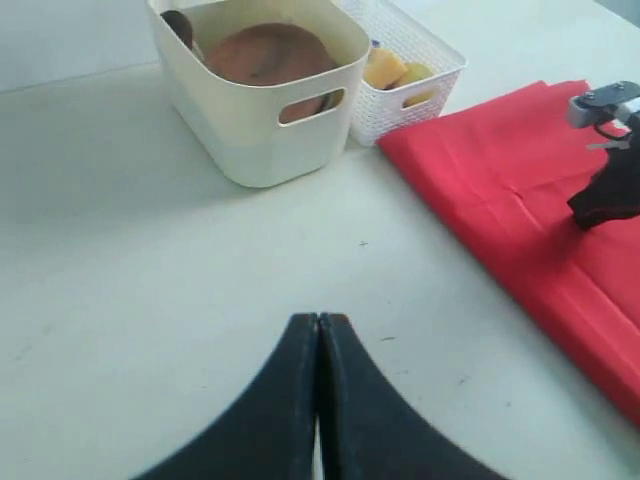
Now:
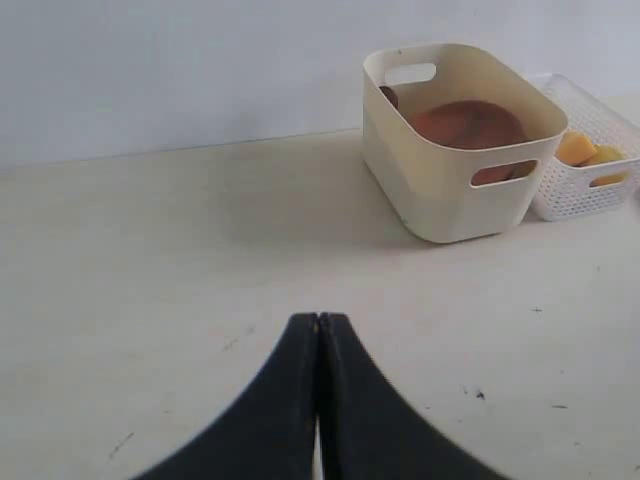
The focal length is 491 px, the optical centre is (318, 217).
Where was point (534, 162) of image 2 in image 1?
[341, 91]
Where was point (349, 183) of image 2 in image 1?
[156, 131]
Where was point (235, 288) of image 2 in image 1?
[21, 284]
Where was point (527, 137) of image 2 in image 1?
[332, 63]
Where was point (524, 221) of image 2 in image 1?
[346, 150]
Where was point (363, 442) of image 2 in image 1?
on the gripper
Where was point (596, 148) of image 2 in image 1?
[405, 66]
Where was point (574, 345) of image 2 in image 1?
[397, 272]
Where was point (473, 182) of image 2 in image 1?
[281, 120]
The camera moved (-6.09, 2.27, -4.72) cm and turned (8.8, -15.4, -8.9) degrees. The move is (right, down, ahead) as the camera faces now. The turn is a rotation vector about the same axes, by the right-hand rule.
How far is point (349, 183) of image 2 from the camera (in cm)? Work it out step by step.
In image 1: (156, 131)
Lens distortion: small
Corrected for the turn = (156, 131) rotated by (-8.8, 15.4, 8.9) degrees = (303, 197)
Shift in x = 303 - 349 = -46 px
Pixels from centre = 303 - 318 = -15 px
Depth = (focal length · move right - pixels from centre · move ahead) / shift = (491 · (-6.09) - (-15) · (-4.72)) / (-46) = (-2990.19 - 70.8) / (-46) = -3060.99 / (-46) = 66.5 cm
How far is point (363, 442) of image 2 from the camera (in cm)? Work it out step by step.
In image 1: it moves with the camera, so can't triangulate
Estimated depth ≈ 6.6 cm
